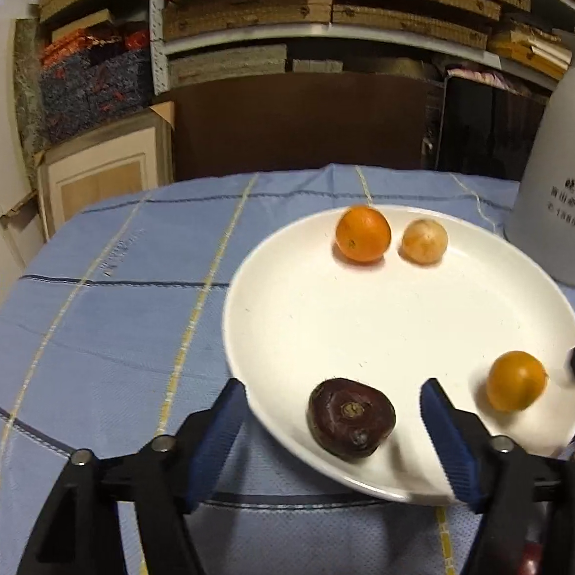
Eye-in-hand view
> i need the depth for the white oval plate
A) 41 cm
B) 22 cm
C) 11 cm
B
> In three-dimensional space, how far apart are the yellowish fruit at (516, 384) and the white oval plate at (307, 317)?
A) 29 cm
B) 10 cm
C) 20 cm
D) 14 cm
D
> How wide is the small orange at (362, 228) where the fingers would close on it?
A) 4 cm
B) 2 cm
A
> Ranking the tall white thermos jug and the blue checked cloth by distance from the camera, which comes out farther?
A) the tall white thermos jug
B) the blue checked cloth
A
